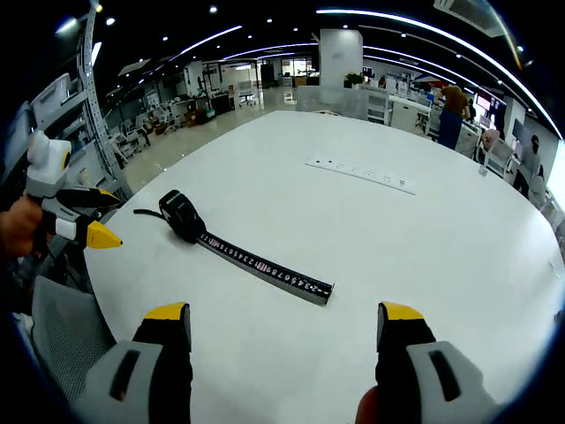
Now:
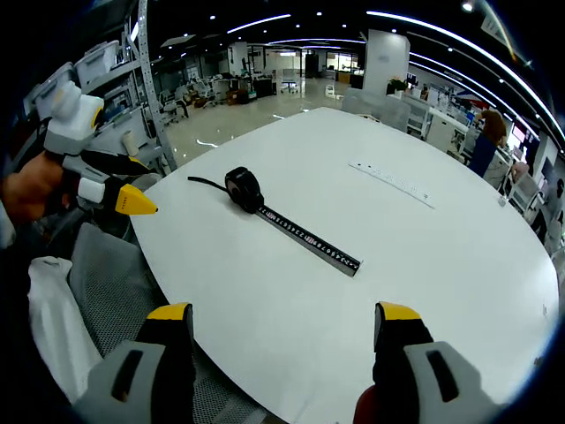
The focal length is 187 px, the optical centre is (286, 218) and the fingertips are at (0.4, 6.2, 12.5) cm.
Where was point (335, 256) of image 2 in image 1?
[296, 283]
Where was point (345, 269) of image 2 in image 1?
[313, 298]
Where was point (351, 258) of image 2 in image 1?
[319, 282]
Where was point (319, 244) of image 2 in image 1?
[274, 270]
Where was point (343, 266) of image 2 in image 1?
[310, 294]
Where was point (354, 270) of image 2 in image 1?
[325, 297]
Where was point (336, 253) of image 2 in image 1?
[298, 279]
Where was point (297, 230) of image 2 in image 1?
[246, 256]
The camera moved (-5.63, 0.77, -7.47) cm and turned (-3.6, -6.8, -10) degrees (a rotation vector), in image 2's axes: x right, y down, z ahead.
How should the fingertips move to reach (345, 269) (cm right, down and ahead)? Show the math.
Match in image 1: (313, 298)
Lens distortion: too large to triangulate
Estimated depth ~ 29.6 cm
Right of the camera ~ 9.9 cm
Down from the camera ~ 8.7 cm
Offset = (right, down, depth) - fingertips = (9.9, 8.7, 29.6) - (0.4, 6.2, 12.5) = (9.5, 2.5, 17.1) cm
Between the fingers? no
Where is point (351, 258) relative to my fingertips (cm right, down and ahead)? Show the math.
Match in image 1: (319, 282)
Lens distortion: too large to triangulate
Estimated depth ~ 30.1 cm
Right of the camera ~ 11.1 cm
Down from the camera ~ 6.8 cm
Offset = (right, down, depth) - fingertips = (11.1, 6.8, 30.1) - (0.4, 6.2, 12.5) = (10.7, 0.6, 17.6) cm
Between the fingers? no
